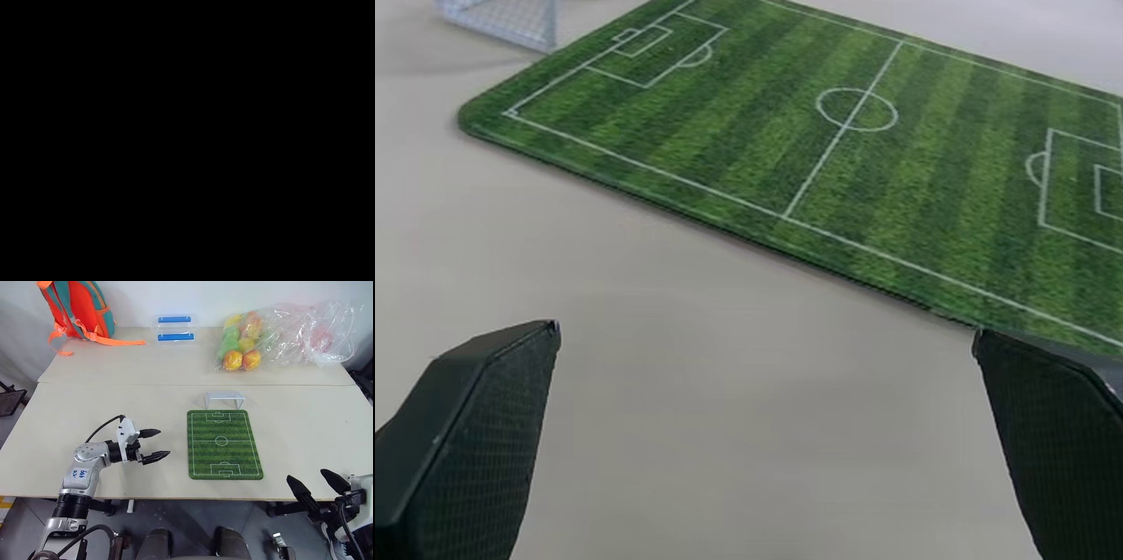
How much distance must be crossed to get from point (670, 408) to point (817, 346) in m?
0.042

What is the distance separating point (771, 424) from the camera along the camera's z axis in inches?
5.28

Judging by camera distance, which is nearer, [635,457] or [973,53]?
[635,457]

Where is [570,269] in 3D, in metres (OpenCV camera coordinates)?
(-0.047, -0.003, 0.161)

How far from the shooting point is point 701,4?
0.312 metres

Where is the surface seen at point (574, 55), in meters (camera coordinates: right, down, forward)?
(-0.071, -0.091, 0.250)

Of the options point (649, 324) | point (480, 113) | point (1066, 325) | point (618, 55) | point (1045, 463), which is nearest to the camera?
point (1045, 463)

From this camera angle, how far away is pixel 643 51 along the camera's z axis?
0.863 feet

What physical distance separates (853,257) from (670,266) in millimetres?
53

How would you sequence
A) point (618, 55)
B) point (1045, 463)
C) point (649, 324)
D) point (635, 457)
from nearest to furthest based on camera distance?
point (1045, 463)
point (635, 457)
point (649, 324)
point (618, 55)

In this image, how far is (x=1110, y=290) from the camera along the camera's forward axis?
188 mm

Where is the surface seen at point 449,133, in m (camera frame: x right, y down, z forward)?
(-0.098, -0.048, 0.199)

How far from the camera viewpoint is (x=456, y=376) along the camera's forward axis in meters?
0.071

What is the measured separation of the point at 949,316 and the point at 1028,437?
0.088m

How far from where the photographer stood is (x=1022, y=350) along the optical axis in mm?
84

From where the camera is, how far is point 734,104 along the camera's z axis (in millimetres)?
239

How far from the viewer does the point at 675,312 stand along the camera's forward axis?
0.156m

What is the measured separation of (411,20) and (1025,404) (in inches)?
11.12

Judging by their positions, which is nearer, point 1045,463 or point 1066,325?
point 1045,463

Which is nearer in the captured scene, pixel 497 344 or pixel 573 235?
pixel 497 344

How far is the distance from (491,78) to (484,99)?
0.020 metres

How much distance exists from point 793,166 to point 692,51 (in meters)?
0.094

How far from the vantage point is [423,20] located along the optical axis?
260 mm
